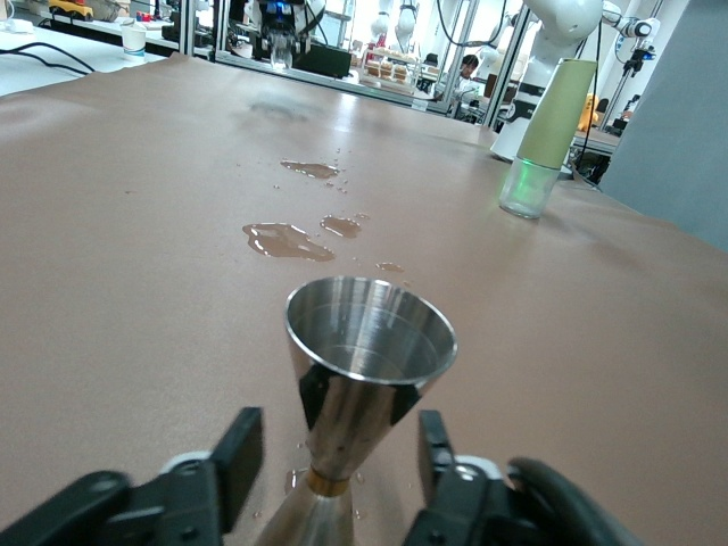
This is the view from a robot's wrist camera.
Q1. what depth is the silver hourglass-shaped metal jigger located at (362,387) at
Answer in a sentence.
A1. The silver hourglass-shaped metal jigger located at (362,387) appears at a camera distance of 0.105 meters.

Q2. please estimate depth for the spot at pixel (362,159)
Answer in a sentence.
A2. In this image, the depth of the spot at pixel (362,159) is roughly 0.800 meters.

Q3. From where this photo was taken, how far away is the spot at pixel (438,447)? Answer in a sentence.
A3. Looking through the camera, the spot at pixel (438,447) is about 0.131 meters away.

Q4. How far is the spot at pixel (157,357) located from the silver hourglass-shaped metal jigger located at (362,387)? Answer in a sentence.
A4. From the spot at pixel (157,357) to the silver hourglass-shaped metal jigger located at (362,387) it is 0.194 meters.

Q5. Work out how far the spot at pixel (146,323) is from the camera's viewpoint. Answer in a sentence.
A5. Seen from the camera, the spot at pixel (146,323) lies at a depth of 0.278 meters.

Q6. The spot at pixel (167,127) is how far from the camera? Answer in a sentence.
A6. The spot at pixel (167,127) appears at a camera distance of 0.688 meters.

